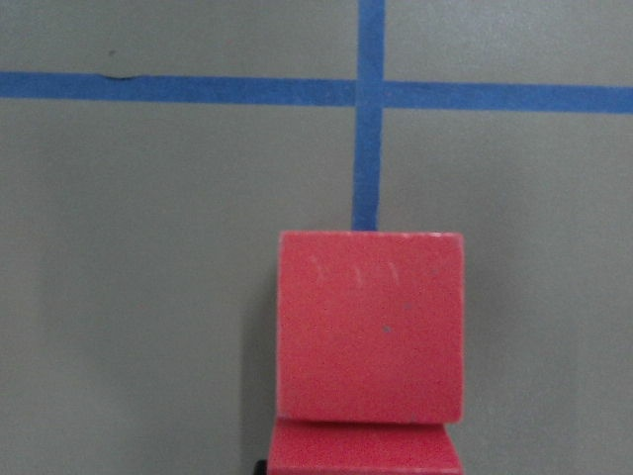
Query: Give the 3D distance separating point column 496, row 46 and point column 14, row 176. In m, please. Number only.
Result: 0.191
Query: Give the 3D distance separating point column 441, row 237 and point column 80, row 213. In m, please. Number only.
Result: 0.137
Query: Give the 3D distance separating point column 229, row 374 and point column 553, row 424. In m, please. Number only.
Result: 0.122
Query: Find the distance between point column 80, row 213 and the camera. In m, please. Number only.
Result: 0.177
